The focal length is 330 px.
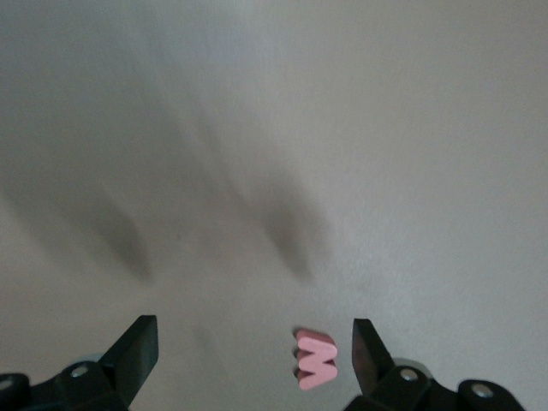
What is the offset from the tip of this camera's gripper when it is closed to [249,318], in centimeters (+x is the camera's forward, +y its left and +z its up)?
(3.6, 0.6, -0.4)

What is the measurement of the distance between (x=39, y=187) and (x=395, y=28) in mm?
211

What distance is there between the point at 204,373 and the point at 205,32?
0.20 metres

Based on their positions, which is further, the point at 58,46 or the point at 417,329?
the point at 417,329

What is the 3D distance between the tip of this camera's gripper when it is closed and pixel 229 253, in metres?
0.05

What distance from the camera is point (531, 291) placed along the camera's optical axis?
0.21m

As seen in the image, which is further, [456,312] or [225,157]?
[456,312]

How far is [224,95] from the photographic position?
178 millimetres

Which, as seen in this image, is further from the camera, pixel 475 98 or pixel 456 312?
pixel 456 312

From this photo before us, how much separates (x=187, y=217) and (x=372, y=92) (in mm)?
124

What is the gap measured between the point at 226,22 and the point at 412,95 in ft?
0.35

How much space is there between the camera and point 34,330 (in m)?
0.19

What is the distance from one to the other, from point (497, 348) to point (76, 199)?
273 mm

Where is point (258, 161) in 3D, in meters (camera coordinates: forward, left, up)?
(0.185, 0.010, 0.026)

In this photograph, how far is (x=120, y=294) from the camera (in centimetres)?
19.3

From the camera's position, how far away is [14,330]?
19.4cm

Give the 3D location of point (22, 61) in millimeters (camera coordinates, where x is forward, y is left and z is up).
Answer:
(170, 131, 76)

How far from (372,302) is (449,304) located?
49 millimetres

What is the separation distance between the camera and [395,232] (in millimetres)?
196

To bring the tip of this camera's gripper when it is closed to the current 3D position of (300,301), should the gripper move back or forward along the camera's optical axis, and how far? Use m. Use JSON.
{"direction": "forward", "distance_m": 0.036}

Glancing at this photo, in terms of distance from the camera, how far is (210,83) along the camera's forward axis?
17.6 centimetres

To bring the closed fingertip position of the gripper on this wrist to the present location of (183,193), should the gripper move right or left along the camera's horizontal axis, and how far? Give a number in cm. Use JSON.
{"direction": "left", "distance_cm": 4.2}

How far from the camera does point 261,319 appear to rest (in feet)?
0.66

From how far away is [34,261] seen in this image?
7.39 inches

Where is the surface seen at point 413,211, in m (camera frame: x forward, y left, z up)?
(0.194, -0.080, -0.002)
